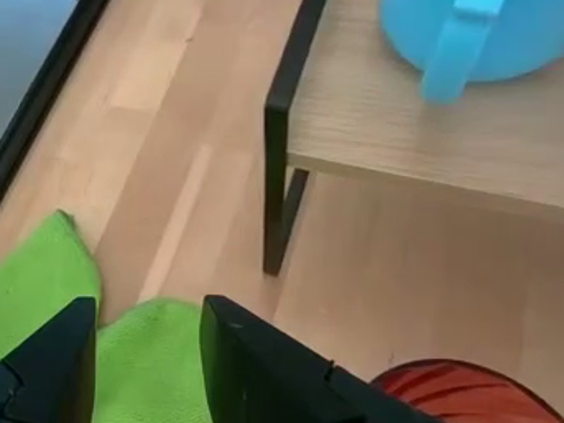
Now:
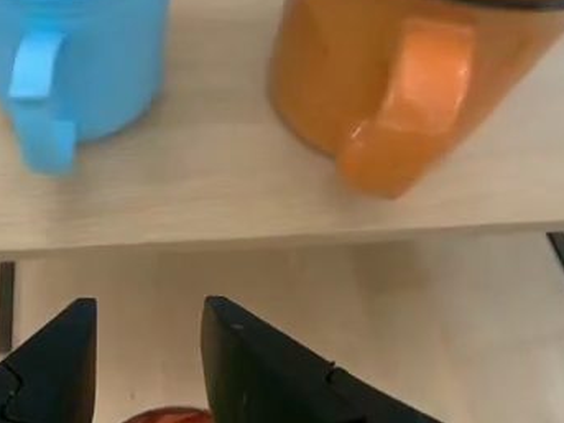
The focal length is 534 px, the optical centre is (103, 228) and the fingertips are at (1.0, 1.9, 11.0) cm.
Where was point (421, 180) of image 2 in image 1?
out of view
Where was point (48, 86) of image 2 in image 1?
[499, 5]
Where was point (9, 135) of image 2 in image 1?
[379, 61]
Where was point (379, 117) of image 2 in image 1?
out of view
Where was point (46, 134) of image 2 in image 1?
[465, 55]
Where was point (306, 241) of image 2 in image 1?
out of view
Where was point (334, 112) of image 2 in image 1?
out of view
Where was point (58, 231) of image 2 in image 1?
[407, 161]
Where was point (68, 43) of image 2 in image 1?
out of view
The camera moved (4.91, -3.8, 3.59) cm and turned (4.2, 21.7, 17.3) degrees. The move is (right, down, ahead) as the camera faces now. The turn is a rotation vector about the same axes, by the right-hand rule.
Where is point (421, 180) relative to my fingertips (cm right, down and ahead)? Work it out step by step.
Same point in image 1: out of view, so can't triangulate
Depth by eye ≈ 24.3 cm
Right of the camera = (x − centre x) × depth / focal length = (421 − 103) × 24.3 / 534 = 14.5 cm
Down from the camera = (y − centre y) × depth / focal length = (180 − 228) × 24.3 / 534 = -2.2 cm
From the fingertips = (right, down, depth) − fingertips = (14.5, -2.2, 24.3) − (1.0, 1.9, 11.0) = (13.5, -4.1, 13.3) cm
Between the fingers? no
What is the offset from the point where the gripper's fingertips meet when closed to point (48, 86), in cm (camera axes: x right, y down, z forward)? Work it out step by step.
Same point in image 1: (499, 5)
Lens distortion: small
With the camera's turn undone = (499, 5) rotated by (-4.2, -21.7, -17.3) degrees = (181, 18)
Parallax in x = 181 − 48 = 133 px
Pixels from centre = 181 − 103 = 78 px
Depth = (focal length × move right − pixels from centre × move ahead) / parallax = (534 × 4.91 − 78 × 3.59) / 133 = (2621.94 − 280.02) / 133 = 2341.92 / 133 = 17.6 cm
Right of the camera = (x − centre x) × depth / focal length = (48 − 103) × 17.6 / 534 = -1.8 cm
Down from the camera = (y − centre y) × depth / focal length = (86 − 228) × 17.6 / 534 = -4.7 cm
From the fingertips = (right, down, depth) − fingertips = (-1.8, -4.7, 17.6) − (1.0, 1.9, 11.0) = (-2.8, -6.6, 6.6) cm
Between the fingers? no
